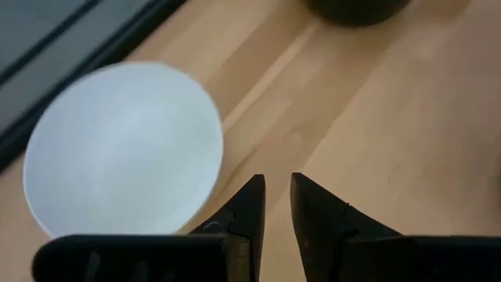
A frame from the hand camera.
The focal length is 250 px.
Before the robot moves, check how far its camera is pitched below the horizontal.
Approximately 70 deg
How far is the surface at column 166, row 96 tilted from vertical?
Approximately 18 deg
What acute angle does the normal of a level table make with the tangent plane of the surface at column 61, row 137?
Approximately 22 deg
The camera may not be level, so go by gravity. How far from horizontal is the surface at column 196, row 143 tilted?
Approximately 11 deg
